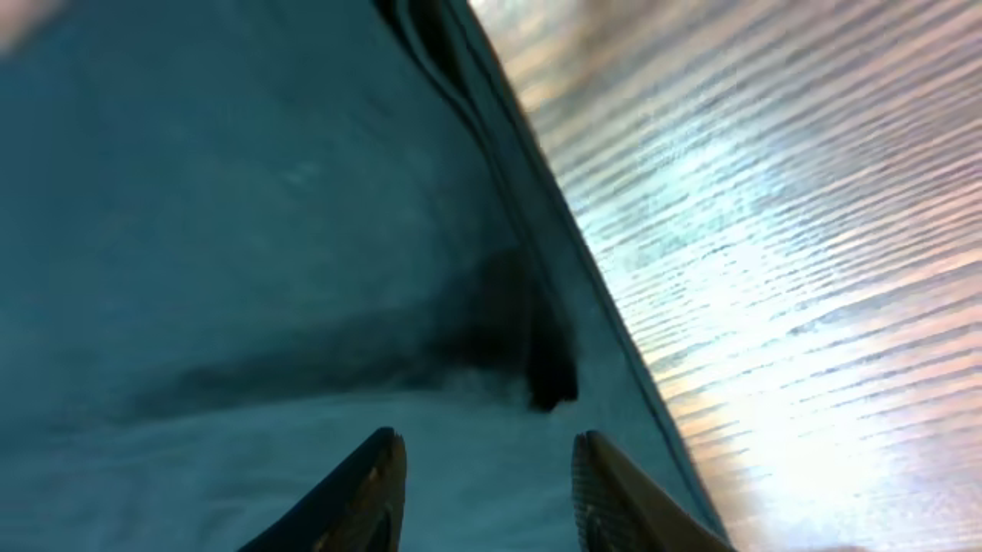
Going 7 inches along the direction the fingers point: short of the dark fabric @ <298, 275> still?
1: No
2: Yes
1
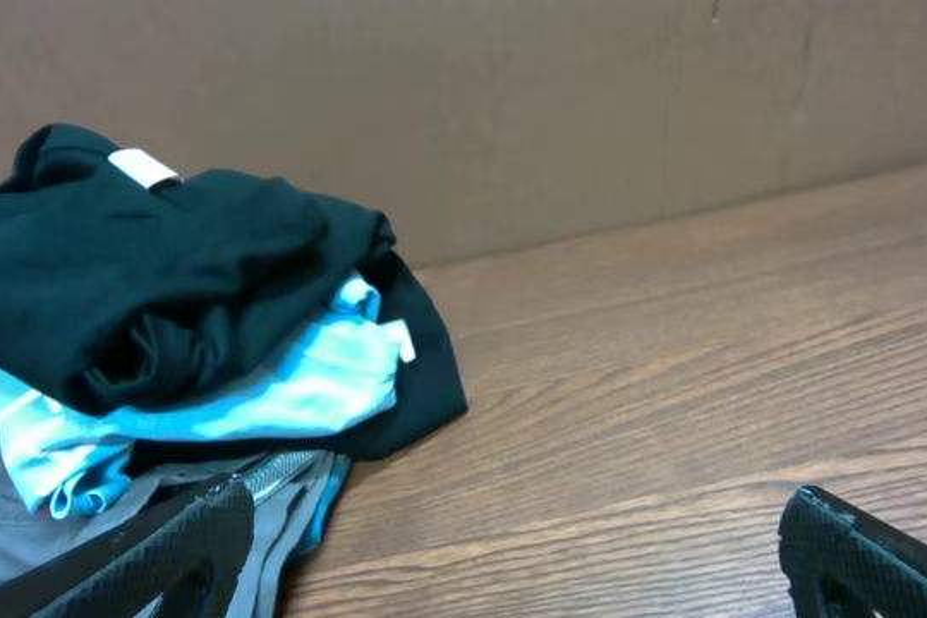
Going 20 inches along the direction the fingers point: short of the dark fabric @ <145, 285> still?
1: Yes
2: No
2
